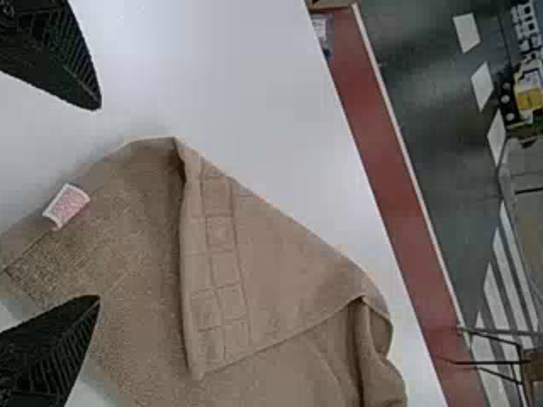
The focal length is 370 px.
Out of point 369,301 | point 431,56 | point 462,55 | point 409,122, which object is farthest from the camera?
point 462,55

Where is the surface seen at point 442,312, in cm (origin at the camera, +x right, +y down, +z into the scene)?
(137.7, 88.9, 307.0)

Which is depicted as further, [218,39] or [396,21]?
[396,21]

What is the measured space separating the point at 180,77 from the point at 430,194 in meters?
3.39

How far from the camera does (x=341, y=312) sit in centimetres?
43.3

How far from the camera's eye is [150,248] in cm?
26.5

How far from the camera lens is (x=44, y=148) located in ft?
0.75

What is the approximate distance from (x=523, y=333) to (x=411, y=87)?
224.9 centimetres

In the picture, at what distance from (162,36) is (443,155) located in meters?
4.10

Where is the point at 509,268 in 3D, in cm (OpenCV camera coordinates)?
(333.5, 91.8, 536.2)

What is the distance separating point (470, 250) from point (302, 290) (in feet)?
13.97

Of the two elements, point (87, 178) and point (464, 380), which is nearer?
point (87, 178)

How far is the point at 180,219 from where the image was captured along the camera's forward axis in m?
0.28

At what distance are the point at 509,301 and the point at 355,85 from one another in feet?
13.46

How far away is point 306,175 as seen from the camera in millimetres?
442

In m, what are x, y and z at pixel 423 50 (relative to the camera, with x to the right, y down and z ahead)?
(1.632, -1.661, 4.058)

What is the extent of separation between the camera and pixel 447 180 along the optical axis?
3875 millimetres

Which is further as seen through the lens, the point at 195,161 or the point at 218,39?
the point at 218,39

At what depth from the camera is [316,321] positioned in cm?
38.4

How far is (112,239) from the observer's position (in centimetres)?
24.6

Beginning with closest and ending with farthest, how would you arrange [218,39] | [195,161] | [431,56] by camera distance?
[195,161] → [218,39] → [431,56]

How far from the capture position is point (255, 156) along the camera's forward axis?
380 mm
